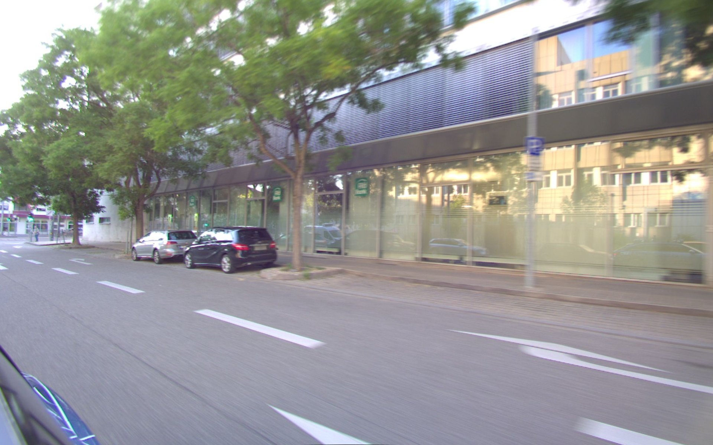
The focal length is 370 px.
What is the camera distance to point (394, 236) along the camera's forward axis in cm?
1400

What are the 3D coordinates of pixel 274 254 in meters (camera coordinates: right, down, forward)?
(-2.65, 1.14, 12.84)

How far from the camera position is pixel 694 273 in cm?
824

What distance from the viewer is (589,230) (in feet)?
31.8

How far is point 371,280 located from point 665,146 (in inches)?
322

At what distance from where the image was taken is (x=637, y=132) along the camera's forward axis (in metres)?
9.04

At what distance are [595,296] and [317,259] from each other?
1052 cm

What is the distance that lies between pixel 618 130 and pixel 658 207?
6.68 feet

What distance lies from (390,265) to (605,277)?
6.43 m

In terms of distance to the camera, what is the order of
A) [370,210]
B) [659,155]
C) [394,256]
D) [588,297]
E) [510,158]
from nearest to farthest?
[588,297] < [659,155] < [510,158] < [394,256] < [370,210]

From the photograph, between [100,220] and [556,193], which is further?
[100,220]

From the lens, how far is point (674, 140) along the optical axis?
9.23 m

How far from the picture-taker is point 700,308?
6.15 meters

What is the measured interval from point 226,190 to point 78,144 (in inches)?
347

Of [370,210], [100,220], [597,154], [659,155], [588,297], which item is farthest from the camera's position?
[100,220]

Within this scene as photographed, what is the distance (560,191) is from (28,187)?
98.9 ft

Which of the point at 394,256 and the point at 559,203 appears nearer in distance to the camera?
the point at 559,203

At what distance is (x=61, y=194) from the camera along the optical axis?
85.0 feet

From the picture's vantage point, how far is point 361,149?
12.7 meters

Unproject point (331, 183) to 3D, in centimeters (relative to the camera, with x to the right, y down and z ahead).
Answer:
(-88, -171, 1706)

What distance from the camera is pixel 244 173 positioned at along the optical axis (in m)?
18.1

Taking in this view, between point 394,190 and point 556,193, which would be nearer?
point 556,193

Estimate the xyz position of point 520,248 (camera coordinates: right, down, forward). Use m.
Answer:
(4.96, 0.78, 10.88)
